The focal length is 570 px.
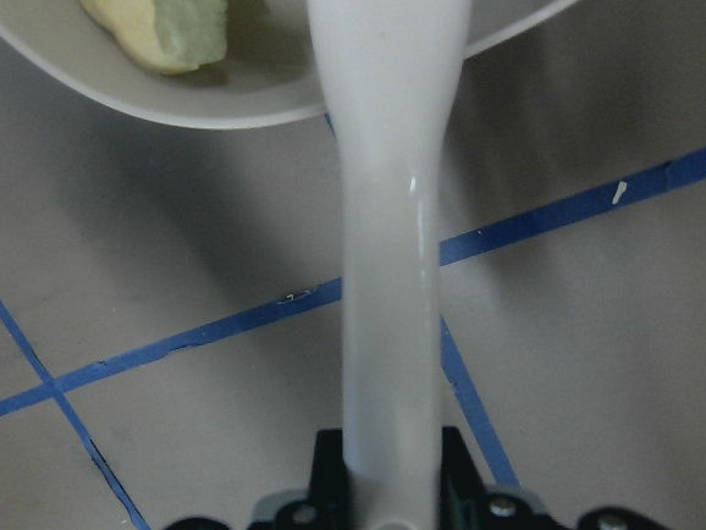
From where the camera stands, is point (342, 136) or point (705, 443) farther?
point (705, 443)

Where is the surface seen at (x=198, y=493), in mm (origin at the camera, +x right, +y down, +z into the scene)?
(-93, 138, 342)

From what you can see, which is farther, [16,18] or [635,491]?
[635,491]

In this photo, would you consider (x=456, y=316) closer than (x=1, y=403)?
Yes

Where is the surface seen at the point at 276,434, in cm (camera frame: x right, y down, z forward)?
(-4.1, 9.1, 30.4)

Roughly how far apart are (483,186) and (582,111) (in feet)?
0.142

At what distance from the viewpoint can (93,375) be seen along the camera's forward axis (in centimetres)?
32.8

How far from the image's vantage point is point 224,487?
1.093 ft

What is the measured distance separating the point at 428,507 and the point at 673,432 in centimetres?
16.1

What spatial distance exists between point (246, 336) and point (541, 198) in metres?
0.155

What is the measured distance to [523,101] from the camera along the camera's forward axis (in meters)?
0.205

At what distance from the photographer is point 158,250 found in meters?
0.279

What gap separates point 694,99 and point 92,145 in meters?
0.250

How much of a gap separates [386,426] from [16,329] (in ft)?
0.955

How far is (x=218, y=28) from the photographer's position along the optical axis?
0.191 m

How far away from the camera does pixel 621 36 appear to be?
18.9 centimetres

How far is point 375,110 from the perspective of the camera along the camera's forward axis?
12.4cm

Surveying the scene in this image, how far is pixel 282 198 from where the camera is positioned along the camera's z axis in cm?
24.8

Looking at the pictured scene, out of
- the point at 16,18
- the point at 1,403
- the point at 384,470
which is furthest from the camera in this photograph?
the point at 1,403

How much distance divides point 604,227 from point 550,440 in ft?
0.335

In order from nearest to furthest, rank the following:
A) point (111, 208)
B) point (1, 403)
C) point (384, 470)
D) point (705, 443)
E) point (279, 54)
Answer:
1. point (384, 470)
2. point (279, 54)
3. point (705, 443)
4. point (111, 208)
5. point (1, 403)

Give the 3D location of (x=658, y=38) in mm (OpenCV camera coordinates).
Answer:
(100, -74, 186)

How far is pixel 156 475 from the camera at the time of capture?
1.135ft
